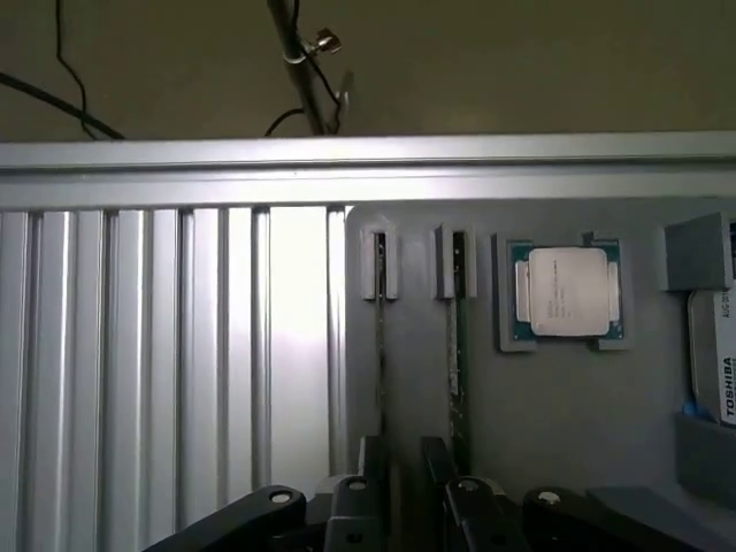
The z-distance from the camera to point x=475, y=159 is 24 cm.
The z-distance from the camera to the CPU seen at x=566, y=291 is 21 cm.
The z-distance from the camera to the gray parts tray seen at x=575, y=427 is 22 cm.
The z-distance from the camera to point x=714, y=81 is 109 cm.
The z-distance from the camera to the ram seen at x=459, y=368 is 21 cm.
